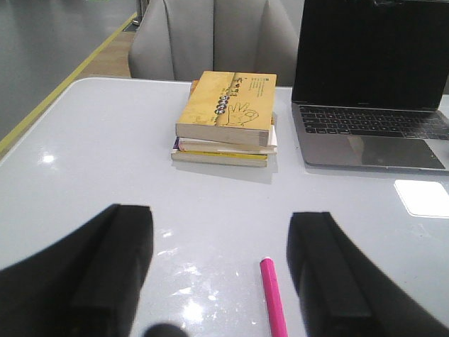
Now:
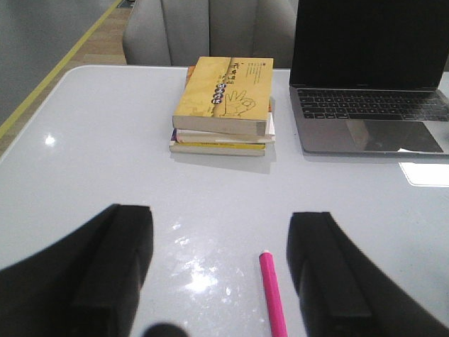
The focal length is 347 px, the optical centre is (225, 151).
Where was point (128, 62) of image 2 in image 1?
[132, 77]
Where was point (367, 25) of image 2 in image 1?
[368, 45]
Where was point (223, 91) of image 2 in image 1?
[227, 103]
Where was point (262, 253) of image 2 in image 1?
[263, 259]
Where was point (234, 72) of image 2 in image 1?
[237, 85]
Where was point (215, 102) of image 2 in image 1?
[219, 112]
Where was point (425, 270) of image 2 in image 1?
[429, 282]
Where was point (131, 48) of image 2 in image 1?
[136, 64]
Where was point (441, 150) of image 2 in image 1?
[443, 167]
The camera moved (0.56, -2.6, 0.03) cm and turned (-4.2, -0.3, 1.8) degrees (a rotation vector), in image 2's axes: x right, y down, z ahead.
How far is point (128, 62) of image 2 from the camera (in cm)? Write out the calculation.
Same point in image 1: (132, 77)
Lens distortion: small
Corrected for the turn = (132, 77) rotated by (4.2, 0.3, -1.8) degrees = (130, 53)
Disparity in y = 53 - 62 = -9 px, too small to triangulate
Depth ~ 92.8 cm
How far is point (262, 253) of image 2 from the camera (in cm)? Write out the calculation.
Same point in image 1: (263, 259)
Lens distortion: small
Corrected for the turn = (263, 259) rotated by (4.2, 0.3, -1.8) degrees = (267, 230)
Disparity in y = 230 - 253 = -23 px
Pixels from centre = 230 - 151 = 79 px
Depth = (focal length * move down - pixels from centre * move ahead) / disparity = (347 * (-2.6) - 79 * 0.03) / (-23) = (-902.2 - 2.37) / (-23) = -904.57 / (-23) = 39.3 cm
